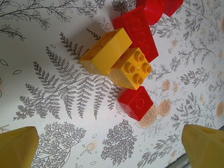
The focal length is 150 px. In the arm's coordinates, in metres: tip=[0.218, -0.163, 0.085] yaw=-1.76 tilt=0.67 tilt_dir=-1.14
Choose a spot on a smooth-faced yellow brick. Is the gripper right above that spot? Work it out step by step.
Smooth-faced yellow brick: at (106, 50)
Where the gripper would land: (72, 106)
Gap right in the picture ≈ 0.023 m
Gap up in the picture ≈ 0.056 m
Picture right, in the arm's axes = (cos(yaw), sin(yaw)) = (cos(-1.76), sin(-1.76)) = (-0.188, -0.982)
Picture up, in the arm's axes = (-sin(yaw), cos(yaw)) = (0.982, -0.188)
Move = gap right × picture right + gap up × picture up = 0.023 × (-0.188, -0.982) + 0.056 × (0.982, -0.188) = (0.051, -0.033) m
New position = tip + move = (0.218, -0.163) + (0.051, -0.033) = (0.269, -0.196) m
Length of the move = √(0.051² + (-0.033)²) = 0.061 m
Lined up (within 0.02 m)? 0.061 ≥ 0.02, so no
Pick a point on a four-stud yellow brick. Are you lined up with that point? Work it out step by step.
Four-stud yellow brick: at (130, 68)
Where the gripper would land: (72, 106)
Gap right in the picture ≈ 0.046 m
Gap up in the picture ≈ 0.039 m
Picture right, in the arm's axes = (cos(yaw), sin(yaw)) = (cos(-1.76), sin(-1.76)) = (-0.188, -0.982)
Picture up, in the arm's axes = (-sin(yaw), cos(yaw)) = (0.982, -0.188)
Move = gap right × picture right + gap up × picture up = 0.046 × (-0.188, -0.982) + 0.039 × (0.982, -0.188) = (0.030, -0.053) m
New position = tip + move = (0.218, -0.163) + (0.030, -0.053) = (0.248, -0.216) m
Length of the move = √(0.030² + (-0.053)²) = 0.061 m
Lined up (within 0.02 m)? 0.061 ≥ 0.02, so no
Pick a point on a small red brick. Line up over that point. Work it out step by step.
Small red brick: at (138, 102)
Where the gripper would land: (72, 106)
Gap right in the picture ≈ 0.075 m
Gap up in the picture ≈ -0.003 m
Picture right, in the arm's axes = (cos(yaw), sin(yaw)) = (cos(-1.76), sin(-1.76)) = (-0.188, -0.982)
Picture up, in the arm's axes = (-sin(yaw), cos(yaw)) = (0.982, -0.188)
Move = gap right × picture right + gap up × picture up = 0.075 × (-0.188, -0.982) + (-0.003) × (0.982, -0.188) = (-0.017, -0.073) m
New position = tip + move = (0.218, -0.163) + (-0.017, -0.073) = (0.201, -0.236) m
Length of the move = √((-0.017)² + (-0.073)²) = 0.075 m
Lined up already (within 0.02 m)? 0.075 ≥ 0.02, so no
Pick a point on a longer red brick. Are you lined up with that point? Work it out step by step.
Longer red brick: at (137, 30)
Where the gripper would land: (72, 106)
Gap right in the picture ≈ 0.071 m
Gap up in the picture ≈ 0.083 m
Picture right, in the arm's axes = (cos(yaw), sin(yaw)) = (cos(-1.76), sin(-1.76)) = (-0.188, -0.982)
Picture up, in the arm's axes = (-sin(yaw), cos(yaw)) = (0.982, -0.188)
Move = gap right × picture right + gap up × picture up = 0.071 × (-0.188, -0.982) + 0.083 × (0.982, -0.188) = (0.068, -0.085) m
New position = tip + move = (0.218, -0.163) + (0.068, -0.085) = (0.286, -0.248) m
Length of the move = √(0.068² + (-0.085)²) = 0.109 m
Lined up (within 0.02 m)? 0.109 ≥ 0.02, so no
